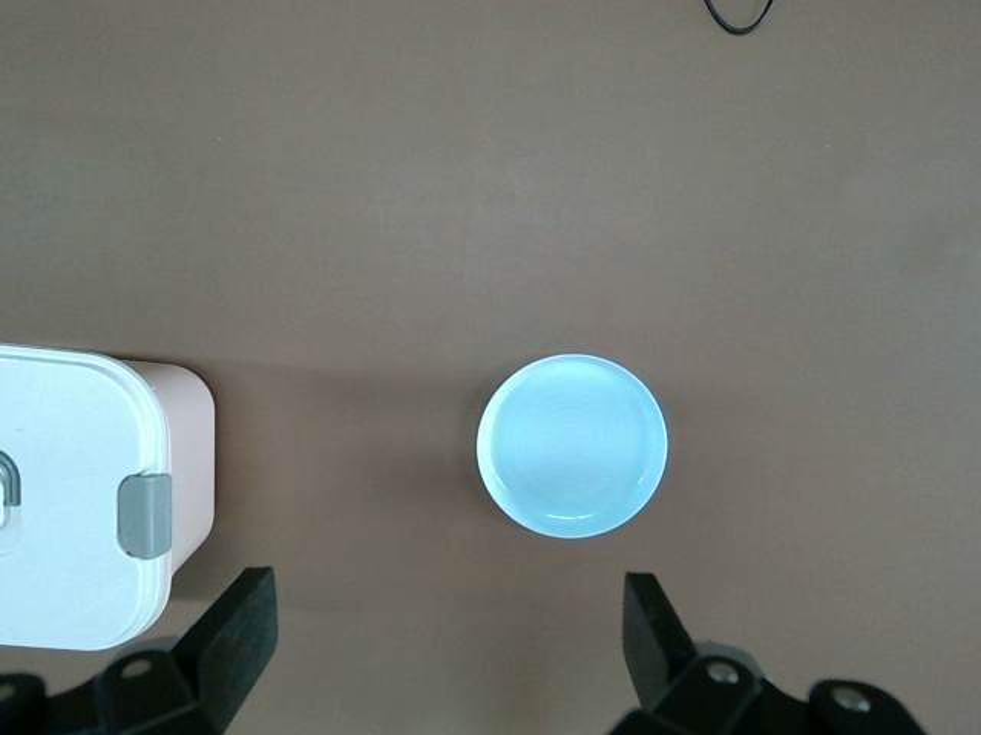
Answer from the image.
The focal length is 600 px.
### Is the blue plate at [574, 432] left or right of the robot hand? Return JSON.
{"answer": "right"}

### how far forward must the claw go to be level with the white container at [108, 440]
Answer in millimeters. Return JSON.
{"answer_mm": 280}

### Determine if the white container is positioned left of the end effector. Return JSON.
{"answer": true}

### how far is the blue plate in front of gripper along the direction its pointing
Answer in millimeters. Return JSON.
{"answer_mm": 418}

